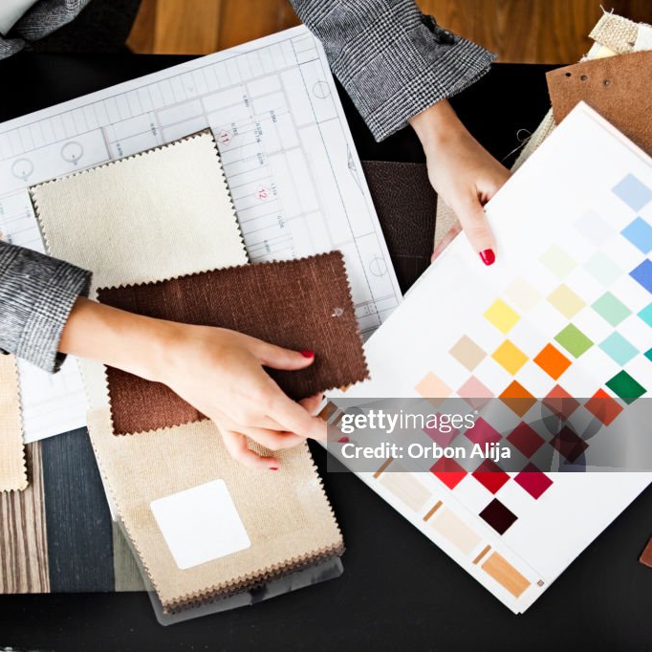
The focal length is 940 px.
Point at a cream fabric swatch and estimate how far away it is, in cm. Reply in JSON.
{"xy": [142, 222], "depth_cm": 78.7}
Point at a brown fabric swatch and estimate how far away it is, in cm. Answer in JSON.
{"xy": [252, 313], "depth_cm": 75.6}
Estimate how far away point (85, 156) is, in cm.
81.6
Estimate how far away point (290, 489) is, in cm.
78.8
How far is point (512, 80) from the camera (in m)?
0.819
